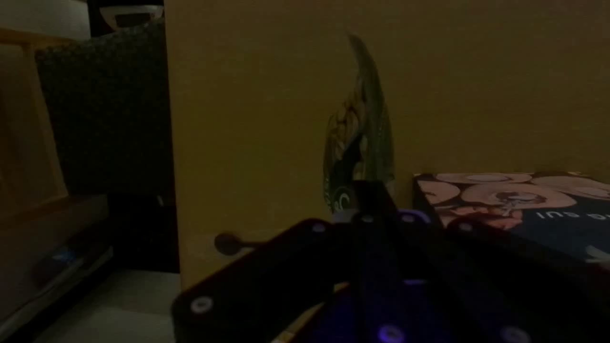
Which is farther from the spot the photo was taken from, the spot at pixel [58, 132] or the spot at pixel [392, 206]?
The spot at pixel [58, 132]
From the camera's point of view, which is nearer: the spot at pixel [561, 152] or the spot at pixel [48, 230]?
The spot at pixel [561, 152]
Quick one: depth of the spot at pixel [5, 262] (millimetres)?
895 millimeters
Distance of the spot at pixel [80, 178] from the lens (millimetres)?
930 millimeters
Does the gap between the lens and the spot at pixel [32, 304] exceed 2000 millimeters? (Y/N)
N
